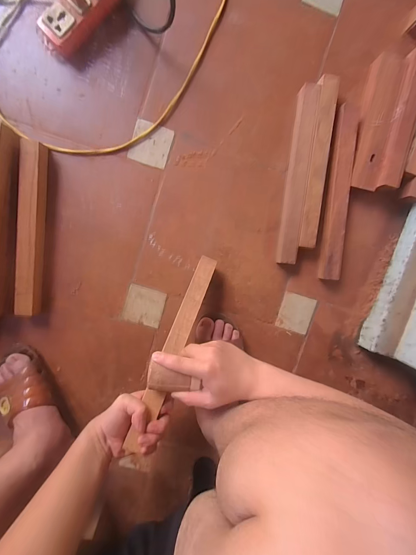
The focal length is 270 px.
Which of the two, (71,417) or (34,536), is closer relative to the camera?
(34,536)

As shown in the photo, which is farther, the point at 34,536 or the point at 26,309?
the point at 26,309

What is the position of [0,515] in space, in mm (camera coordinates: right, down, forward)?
(-282, 323, 362)

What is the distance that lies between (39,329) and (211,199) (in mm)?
433

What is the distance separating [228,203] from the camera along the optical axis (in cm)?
53.6

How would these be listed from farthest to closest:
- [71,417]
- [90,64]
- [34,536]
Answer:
[71,417]
[90,64]
[34,536]

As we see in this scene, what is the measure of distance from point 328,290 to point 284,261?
0.128m

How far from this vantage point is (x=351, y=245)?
563mm

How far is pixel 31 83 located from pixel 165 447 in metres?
0.767

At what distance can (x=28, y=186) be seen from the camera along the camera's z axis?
1.560 ft

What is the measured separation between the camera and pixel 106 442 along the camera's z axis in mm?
397

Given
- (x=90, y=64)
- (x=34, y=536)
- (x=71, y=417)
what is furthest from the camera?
(x=71, y=417)

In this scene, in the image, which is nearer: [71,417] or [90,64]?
[90,64]

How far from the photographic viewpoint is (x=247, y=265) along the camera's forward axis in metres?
0.546

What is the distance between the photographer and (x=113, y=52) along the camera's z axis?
1.626 ft

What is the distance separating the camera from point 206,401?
0.381 meters

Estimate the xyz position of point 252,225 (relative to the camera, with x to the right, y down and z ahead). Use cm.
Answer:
(9.0, -10.5, 54.2)

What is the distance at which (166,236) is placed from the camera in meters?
0.534

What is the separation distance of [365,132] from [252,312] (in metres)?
0.413

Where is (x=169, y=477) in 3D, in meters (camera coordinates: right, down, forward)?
(-0.085, 0.436, 0.581)

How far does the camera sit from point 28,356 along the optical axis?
1.709 feet

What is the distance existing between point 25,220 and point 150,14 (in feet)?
1.421

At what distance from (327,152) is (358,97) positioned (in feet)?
0.437
